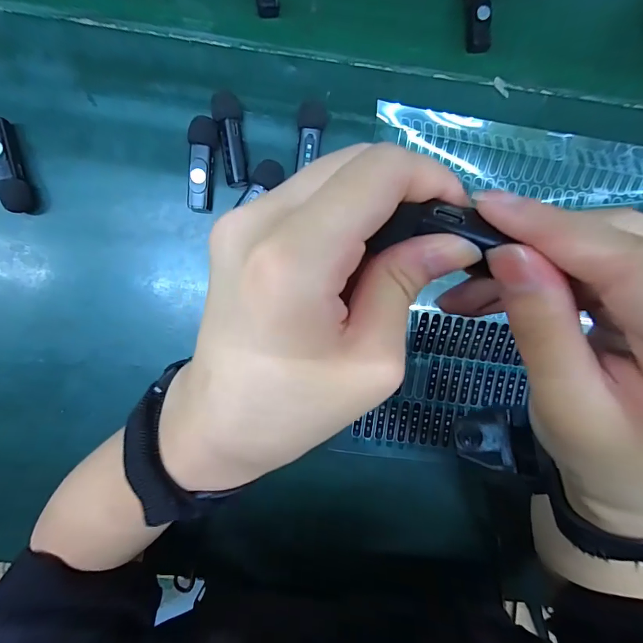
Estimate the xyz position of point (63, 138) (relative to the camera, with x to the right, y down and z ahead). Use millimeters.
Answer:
(-187, -132, 267)

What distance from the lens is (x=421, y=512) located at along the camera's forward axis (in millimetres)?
316

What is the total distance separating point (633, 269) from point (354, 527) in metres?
0.304

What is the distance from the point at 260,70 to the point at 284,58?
23 mm

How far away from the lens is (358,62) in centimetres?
29.9

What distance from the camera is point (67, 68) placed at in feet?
0.860

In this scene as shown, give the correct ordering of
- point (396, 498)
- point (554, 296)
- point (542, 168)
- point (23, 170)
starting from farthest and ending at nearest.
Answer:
1. point (396, 498)
2. point (542, 168)
3. point (23, 170)
4. point (554, 296)

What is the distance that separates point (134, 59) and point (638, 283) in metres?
0.325

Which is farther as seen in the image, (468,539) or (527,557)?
(468,539)

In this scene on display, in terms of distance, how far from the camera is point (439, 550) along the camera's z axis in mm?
304

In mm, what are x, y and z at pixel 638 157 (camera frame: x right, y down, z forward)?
(240, -125, 303)

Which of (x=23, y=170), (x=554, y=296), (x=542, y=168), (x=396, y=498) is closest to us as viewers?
(x=554, y=296)

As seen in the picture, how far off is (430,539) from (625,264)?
28.4 cm

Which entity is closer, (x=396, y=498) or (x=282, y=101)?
(x=282, y=101)

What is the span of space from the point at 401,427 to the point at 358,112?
24.5cm

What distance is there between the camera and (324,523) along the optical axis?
1.091 ft

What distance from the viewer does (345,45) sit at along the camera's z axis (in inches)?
12.02

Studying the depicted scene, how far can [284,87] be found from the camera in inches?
11.10

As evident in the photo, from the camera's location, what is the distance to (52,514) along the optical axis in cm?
21.4

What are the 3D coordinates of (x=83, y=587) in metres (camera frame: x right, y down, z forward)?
(-0.128, 0.143, 0.206)

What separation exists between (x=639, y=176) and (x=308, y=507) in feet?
1.207

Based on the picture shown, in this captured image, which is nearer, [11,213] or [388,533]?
[11,213]

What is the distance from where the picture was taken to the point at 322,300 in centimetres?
9.0
